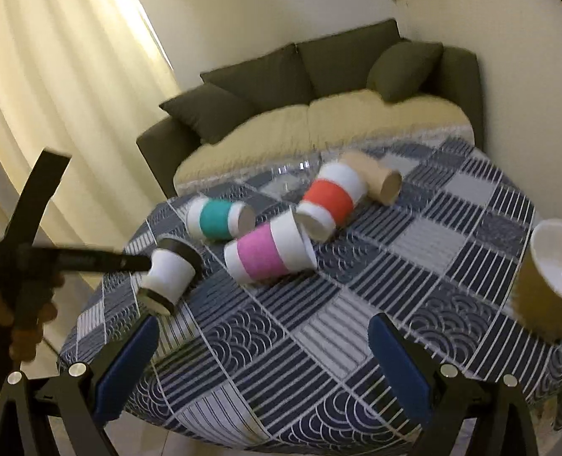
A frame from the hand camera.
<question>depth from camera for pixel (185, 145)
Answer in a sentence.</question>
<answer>In camera coordinates, pixel (185, 145) has a depth of 1.044 m.</answer>
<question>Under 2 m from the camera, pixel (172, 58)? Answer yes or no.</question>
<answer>Yes</answer>
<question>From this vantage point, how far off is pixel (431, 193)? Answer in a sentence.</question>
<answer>The camera sees pixel (431, 193) at a depth of 0.337 m.</answer>
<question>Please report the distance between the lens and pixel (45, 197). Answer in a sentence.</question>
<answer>The distance between the lens and pixel (45, 197) is 0.136 m.</answer>
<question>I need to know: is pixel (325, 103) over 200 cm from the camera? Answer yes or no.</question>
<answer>No</answer>
